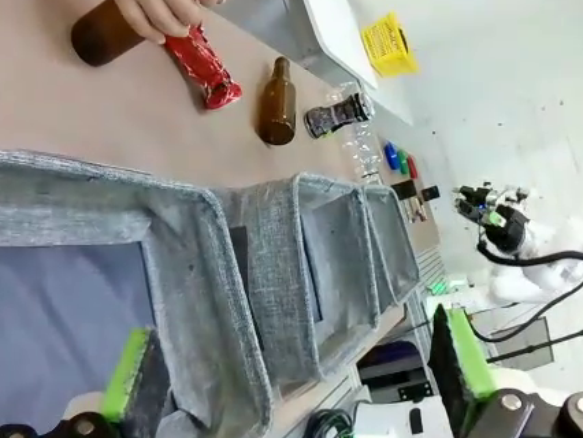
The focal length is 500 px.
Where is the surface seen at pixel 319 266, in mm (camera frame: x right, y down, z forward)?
(43, 72, 754)

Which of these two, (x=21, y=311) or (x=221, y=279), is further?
(x=221, y=279)

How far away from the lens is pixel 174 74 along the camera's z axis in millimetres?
573

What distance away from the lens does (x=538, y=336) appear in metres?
2.554

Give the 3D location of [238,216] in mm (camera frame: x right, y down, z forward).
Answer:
(-54, -2, 508)

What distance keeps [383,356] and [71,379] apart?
2501 mm

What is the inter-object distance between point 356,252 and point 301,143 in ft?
0.802

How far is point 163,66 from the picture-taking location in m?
0.556

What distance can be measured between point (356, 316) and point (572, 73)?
3.223m

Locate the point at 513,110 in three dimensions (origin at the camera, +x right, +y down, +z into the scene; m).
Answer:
(1.615, -0.772, 3.285)

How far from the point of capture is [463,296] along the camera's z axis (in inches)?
84.19

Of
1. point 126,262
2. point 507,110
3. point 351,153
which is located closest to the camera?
point 126,262

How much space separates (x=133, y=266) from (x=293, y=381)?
0.206 metres

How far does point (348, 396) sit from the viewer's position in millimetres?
1087

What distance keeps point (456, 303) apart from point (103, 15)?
2.045m

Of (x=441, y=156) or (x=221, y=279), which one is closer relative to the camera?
(x=221, y=279)

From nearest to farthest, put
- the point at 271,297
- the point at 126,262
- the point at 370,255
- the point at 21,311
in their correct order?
the point at 21,311, the point at 126,262, the point at 271,297, the point at 370,255

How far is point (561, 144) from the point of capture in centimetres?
316.3

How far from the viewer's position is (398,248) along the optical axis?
1095 millimetres

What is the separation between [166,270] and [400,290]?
2.145ft

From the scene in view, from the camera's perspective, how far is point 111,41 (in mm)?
416

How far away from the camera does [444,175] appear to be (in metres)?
3.554

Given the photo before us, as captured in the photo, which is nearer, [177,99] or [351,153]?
[177,99]
